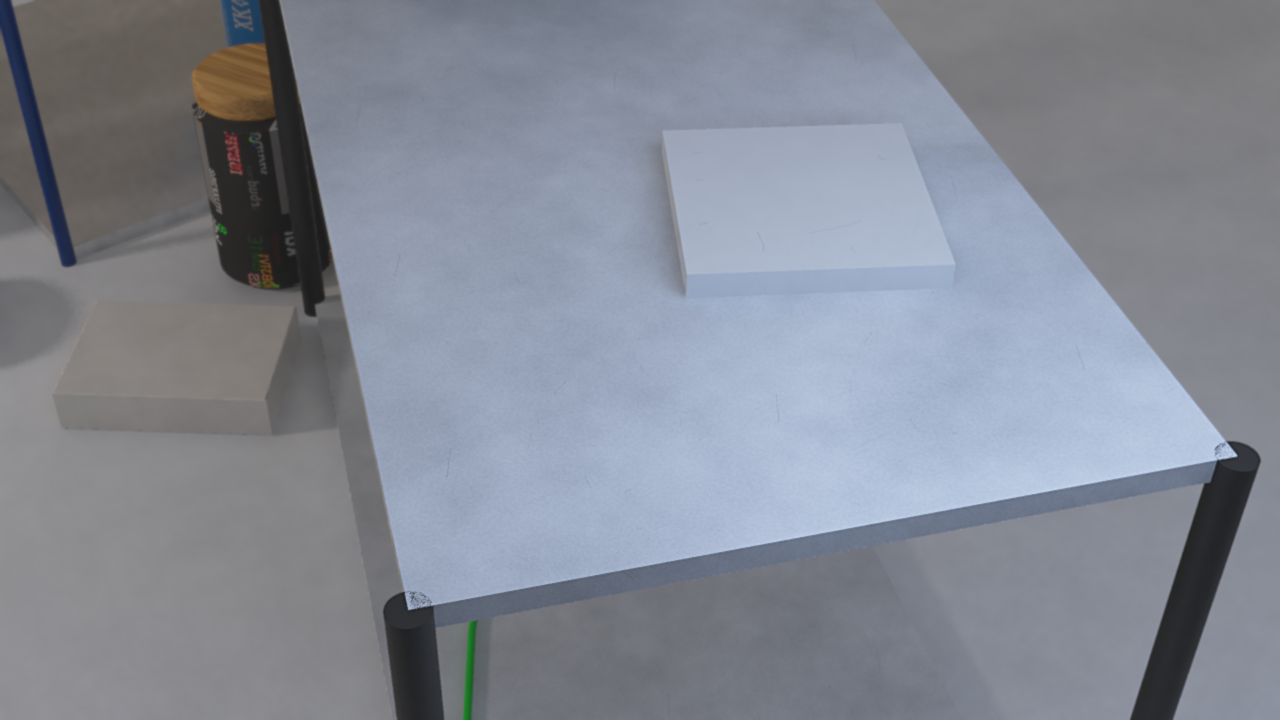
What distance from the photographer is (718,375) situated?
50.2 cm

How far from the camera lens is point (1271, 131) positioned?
111.9 cm

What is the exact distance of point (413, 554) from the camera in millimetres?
443

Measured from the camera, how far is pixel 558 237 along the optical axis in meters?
0.557

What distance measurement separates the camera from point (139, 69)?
3.758 ft

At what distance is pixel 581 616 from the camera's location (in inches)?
30.08

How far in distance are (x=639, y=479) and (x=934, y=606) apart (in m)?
0.356

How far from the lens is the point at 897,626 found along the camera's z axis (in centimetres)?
76.2

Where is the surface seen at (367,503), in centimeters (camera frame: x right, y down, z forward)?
(-13.5, 7.1, 82.0)

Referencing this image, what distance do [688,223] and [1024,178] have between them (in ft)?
1.891

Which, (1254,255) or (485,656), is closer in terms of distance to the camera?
(485,656)

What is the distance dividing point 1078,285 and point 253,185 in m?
0.523

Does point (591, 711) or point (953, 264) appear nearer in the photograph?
point (953, 264)

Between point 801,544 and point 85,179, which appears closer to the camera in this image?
point 801,544

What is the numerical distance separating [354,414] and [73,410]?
0.477ft

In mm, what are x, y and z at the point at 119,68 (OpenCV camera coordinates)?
(-360, -201, 1146)

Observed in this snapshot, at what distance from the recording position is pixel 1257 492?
0.846m
